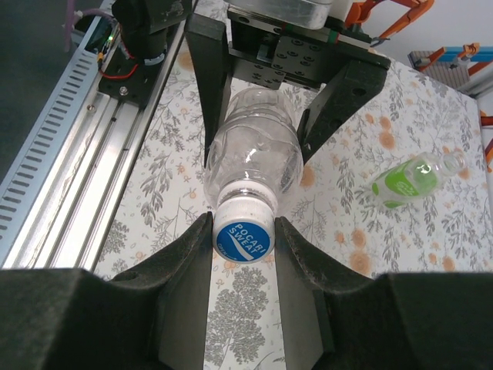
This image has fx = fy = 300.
Quick one: in the image, is the green-tinted plastic bottle right of the white cap near (243, 219) or left of it?
=> right
From what you can see, is the white cap near (243, 219) too wide to fit between fingers opened to 1 cm? Answer yes or no.
=> yes
The green-tinted plastic bottle stays put while the white cap near (243, 219) is moved to it. Is that move closer to the camera or farther from the camera?
=> farther
